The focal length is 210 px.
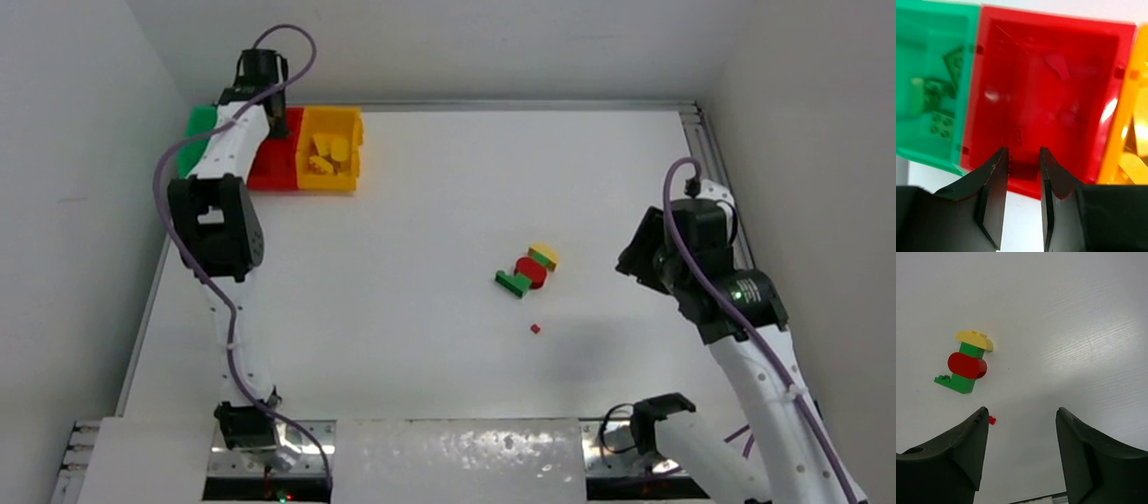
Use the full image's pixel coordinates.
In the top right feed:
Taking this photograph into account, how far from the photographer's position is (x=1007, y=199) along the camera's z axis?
276 millimetres

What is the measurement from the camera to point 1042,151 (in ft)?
0.435

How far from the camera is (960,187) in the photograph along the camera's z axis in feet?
0.257

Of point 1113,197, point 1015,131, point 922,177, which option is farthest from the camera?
point 922,177

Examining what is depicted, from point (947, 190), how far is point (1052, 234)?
0.039 meters

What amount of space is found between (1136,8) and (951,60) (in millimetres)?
211

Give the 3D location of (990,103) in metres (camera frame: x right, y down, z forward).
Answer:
(-0.030, -0.022, 0.202)

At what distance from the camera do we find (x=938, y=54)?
266 mm

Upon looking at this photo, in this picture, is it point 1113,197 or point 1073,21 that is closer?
point 1113,197

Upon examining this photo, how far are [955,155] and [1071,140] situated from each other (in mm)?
126

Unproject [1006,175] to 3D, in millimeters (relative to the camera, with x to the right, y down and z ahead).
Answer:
(-10, 31, 131)

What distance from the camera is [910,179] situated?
1.066ft

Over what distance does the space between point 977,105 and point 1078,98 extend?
111mm

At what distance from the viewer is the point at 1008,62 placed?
0.220 m

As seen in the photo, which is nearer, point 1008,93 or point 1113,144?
point 1113,144

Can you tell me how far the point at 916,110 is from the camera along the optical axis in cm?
25.5

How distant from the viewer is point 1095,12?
212mm

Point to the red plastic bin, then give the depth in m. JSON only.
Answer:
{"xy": [1057, 20], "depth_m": 0.154}
